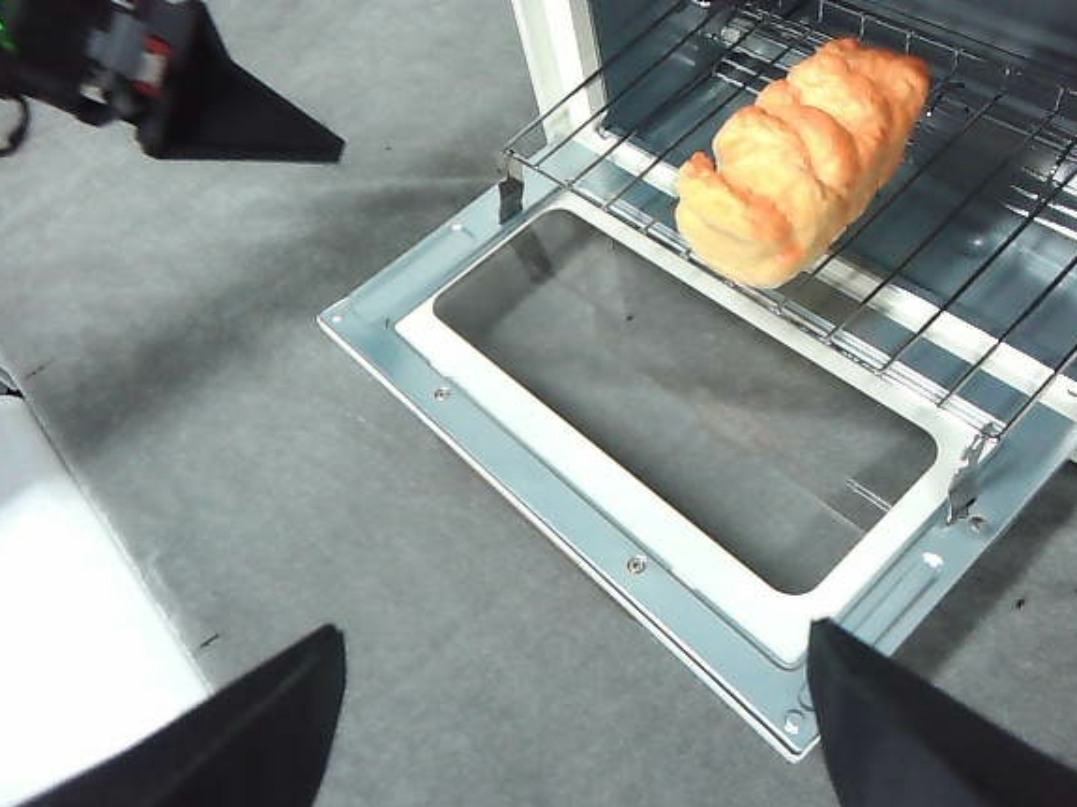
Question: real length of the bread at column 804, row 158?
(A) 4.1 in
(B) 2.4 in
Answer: A

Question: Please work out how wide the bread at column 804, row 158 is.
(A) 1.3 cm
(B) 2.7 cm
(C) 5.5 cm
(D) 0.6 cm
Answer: C

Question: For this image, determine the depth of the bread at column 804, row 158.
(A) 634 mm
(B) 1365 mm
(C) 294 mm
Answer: C

